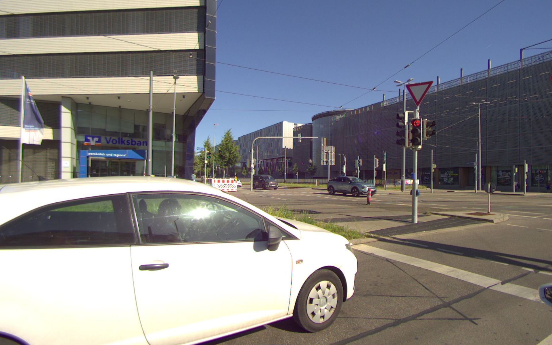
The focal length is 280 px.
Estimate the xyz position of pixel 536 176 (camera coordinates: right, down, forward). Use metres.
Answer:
(46.14, 0.37, 50.51)

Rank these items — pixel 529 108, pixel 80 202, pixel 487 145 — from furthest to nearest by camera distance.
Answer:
pixel 487 145, pixel 529 108, pixel 80 202

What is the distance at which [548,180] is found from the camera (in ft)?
161

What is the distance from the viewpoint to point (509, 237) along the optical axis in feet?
22.5

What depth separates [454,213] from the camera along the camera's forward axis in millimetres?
10416

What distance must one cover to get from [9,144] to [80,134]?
737cm

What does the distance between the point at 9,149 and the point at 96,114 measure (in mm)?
9422

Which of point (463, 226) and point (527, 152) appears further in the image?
point (527, 152)

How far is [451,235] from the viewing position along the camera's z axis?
277 inches

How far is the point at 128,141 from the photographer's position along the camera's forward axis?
102ft

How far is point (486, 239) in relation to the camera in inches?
261

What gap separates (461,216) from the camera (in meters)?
10.1

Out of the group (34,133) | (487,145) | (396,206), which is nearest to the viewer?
(396,206)

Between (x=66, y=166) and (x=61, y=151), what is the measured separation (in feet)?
4.33

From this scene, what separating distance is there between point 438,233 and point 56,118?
34.4 meters

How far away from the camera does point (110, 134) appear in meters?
30.2

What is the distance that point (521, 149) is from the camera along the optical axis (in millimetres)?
52084

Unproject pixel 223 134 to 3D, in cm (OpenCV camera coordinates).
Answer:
(-698, -489, 3640)

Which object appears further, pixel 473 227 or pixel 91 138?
pixel 91 138

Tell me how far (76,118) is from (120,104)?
175 inches

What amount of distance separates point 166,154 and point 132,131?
4751 millimetres

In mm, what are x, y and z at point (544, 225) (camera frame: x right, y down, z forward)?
(8196, 1502, 8705)

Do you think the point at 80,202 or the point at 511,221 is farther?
the point at 511,221
